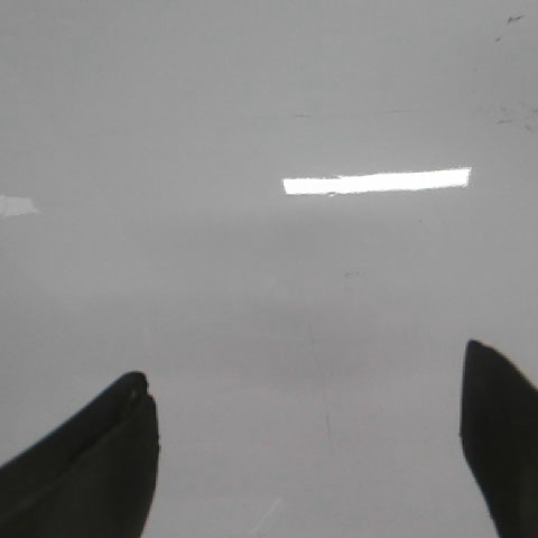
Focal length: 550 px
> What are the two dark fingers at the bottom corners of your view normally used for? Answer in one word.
Grasping
> To get my fingers lined up with the point @ x=305, y=280, which way and how far do I move sideways (cm)?
0.2 left
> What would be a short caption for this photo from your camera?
Scuffed, empty grey surface
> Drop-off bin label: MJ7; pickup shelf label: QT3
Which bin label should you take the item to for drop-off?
MJ7
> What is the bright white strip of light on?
The bright strip is on the plain grey surface.
